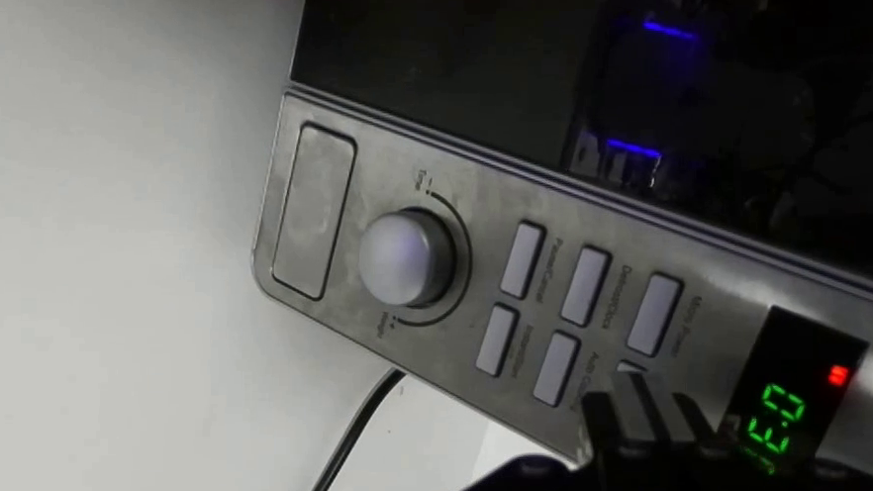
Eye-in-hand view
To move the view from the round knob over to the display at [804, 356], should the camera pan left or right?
right

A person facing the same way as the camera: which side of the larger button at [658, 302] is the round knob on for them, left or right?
left

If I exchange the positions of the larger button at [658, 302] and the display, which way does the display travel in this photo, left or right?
left

